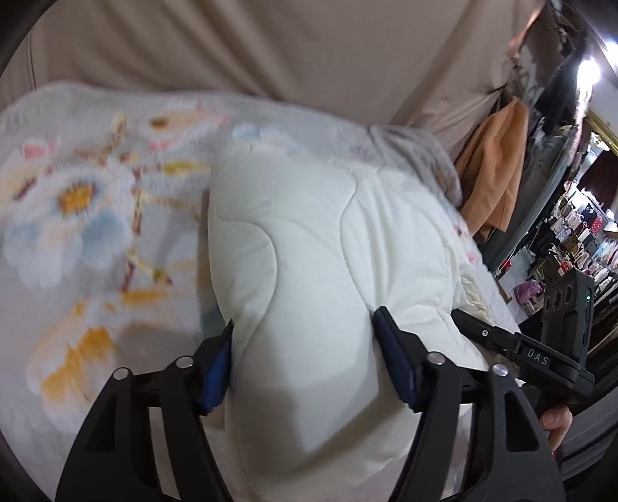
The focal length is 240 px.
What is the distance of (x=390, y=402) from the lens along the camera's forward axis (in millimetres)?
86

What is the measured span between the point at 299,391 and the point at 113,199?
308 mm

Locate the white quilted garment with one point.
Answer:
(309, 247)

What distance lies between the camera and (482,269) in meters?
0.52

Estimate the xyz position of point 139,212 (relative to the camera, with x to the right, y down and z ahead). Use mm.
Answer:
(-205, -48, 232)

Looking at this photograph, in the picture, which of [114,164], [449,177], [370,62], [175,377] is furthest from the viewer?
[449,177]

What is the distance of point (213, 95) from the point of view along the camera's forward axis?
39.8 centimetres

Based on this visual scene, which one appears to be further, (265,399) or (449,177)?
(449,177)

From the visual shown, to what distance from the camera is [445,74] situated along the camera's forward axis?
43.6 cm

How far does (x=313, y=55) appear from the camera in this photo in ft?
1.25

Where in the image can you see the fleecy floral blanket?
(77, 200)

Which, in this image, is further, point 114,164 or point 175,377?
point 114,164

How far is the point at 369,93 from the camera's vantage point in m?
0.51

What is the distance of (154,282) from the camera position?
0.643 ft

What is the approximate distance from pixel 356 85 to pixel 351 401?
0.64 metres

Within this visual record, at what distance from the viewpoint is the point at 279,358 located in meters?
0.09

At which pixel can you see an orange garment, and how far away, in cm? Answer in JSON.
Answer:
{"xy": [494, 166], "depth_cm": 54.6}

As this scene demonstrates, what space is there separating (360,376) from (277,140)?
1.349ft

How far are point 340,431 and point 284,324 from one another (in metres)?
0.05

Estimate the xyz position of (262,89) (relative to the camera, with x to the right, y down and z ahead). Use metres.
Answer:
(-0.102, -0.367, 0.435)

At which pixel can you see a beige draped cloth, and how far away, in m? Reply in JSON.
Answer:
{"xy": [270, 50], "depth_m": 0.347}
